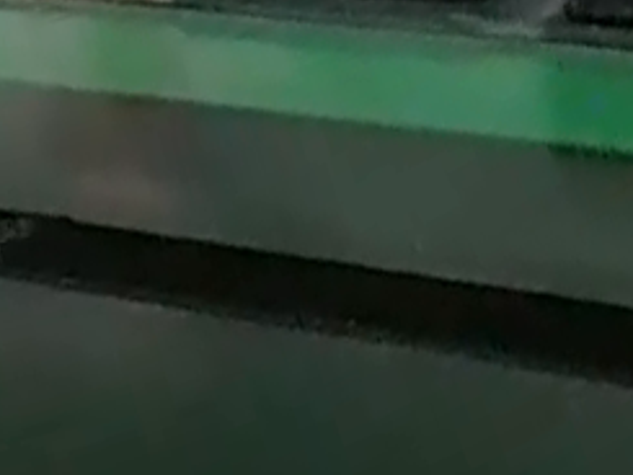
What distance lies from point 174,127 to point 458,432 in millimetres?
411

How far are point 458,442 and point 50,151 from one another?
1.729 ft

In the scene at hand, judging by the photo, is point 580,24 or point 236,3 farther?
point 236,3

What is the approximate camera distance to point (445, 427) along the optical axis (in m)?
0.597

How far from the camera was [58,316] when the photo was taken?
28.40 inches

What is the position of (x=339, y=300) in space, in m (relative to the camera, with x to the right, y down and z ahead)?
(0.010, 0.028, 0.683)

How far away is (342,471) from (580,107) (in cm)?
40.1

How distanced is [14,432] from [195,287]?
4.07 inches

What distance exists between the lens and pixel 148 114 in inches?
37.44

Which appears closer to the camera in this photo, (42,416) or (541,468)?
(541,468)

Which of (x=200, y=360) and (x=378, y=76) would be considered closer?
(x=200, y=360)

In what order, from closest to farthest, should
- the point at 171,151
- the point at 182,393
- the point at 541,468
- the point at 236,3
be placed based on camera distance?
the point at 541,468, the point at 182,393, the point at 171,151, the point at 236,3

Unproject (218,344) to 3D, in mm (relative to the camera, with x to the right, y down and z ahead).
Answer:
(-43, 47, 693)

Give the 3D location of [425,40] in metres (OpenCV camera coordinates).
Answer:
(0.070, -0.128, 1.000)

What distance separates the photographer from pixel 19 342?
72.4cm

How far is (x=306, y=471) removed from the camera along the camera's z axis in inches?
24.24

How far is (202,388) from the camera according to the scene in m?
0.684

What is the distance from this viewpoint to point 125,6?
112.3cm

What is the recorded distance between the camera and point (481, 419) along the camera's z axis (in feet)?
1.945

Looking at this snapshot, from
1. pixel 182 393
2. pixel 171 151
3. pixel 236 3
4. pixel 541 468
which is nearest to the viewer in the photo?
pixel 541 468

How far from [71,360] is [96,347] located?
1.3cm

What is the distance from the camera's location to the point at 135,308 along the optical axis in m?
0.712

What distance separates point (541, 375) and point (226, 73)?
1.814 feet
